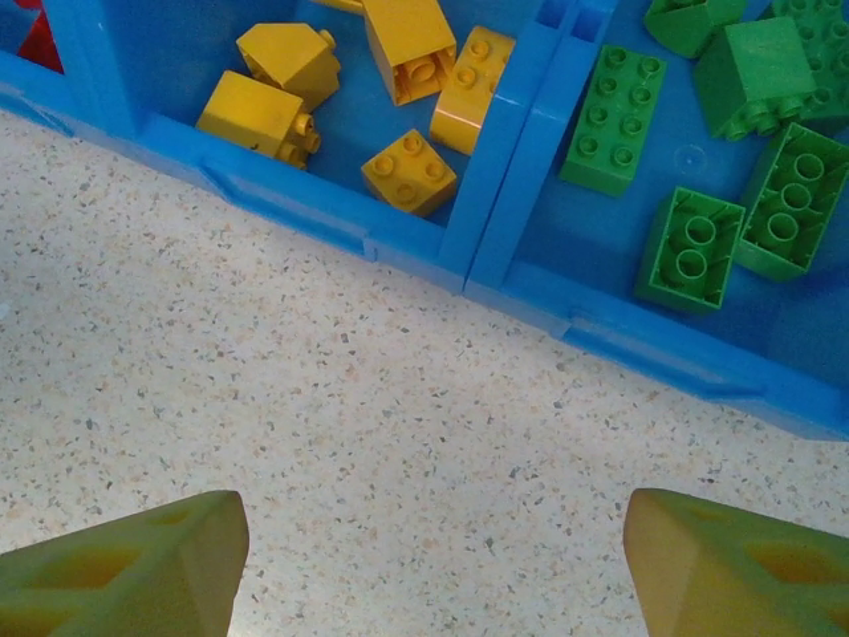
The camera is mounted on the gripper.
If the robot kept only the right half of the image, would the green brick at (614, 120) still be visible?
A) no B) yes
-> B) yes
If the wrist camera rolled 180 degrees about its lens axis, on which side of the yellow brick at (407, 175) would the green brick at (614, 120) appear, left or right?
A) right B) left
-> B) left
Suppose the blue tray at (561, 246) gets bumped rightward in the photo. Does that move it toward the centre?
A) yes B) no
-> B) no
